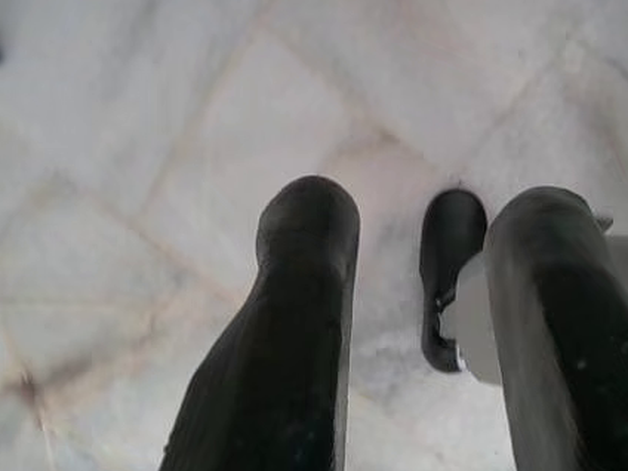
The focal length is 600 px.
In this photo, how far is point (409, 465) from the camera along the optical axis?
0.60m

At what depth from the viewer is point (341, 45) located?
57.6 cm

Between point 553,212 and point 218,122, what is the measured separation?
534mm

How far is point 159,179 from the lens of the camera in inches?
23.88

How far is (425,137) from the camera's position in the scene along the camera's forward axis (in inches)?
22.67

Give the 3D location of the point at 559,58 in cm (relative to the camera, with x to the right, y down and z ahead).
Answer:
(24.3, -17.5, 55.8)

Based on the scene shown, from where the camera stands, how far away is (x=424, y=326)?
58.1 cm

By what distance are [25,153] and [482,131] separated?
452mm

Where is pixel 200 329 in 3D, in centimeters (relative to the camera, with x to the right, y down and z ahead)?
(-11.3, 9.5, 62.5)

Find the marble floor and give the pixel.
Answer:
[525, 28]

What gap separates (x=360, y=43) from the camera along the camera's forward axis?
0.57m

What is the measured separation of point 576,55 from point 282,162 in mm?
311

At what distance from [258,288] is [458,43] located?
0.55 meters

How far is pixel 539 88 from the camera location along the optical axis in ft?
1.84

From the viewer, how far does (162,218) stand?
61.0cm
